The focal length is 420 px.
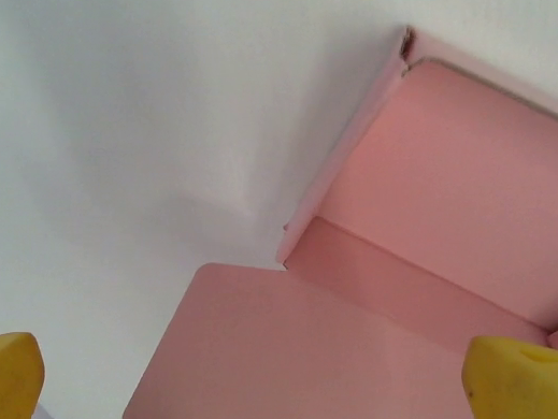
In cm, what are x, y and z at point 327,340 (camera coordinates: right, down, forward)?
(1.9, 5.1, 16.6)

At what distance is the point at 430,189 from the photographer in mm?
191

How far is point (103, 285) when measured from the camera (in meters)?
0.292

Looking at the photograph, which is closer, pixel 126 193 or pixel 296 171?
pixel 296 171

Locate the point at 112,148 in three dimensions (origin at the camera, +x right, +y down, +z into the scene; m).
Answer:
(-0.089, -0.032, 0.219)

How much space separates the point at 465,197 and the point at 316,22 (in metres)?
0.099

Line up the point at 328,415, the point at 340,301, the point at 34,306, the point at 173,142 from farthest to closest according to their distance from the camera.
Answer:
the point at 34,306
the point at 173,142
the point at 340,301
the point at 328,415

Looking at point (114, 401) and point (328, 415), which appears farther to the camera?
point (114, 401)

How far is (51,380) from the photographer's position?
1.331 ft

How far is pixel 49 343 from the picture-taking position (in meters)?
0.361

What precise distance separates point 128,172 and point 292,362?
5.34 inches

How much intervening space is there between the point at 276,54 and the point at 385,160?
66 mm

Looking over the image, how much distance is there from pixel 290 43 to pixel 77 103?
0.115 m

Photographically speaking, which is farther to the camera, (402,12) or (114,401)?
(114,401)

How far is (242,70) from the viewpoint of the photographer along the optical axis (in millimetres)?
178

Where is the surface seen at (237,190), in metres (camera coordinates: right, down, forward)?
(-0.022, -0.010, 0.216)

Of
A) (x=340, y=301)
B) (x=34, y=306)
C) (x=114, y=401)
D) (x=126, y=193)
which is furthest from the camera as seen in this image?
(x=114, y=401)

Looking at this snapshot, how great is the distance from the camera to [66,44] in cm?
18.9

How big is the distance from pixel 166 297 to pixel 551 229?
22.2 cm

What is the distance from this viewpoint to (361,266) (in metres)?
0.201

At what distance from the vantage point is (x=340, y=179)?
19.8 centimetres

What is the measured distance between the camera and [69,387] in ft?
1.324
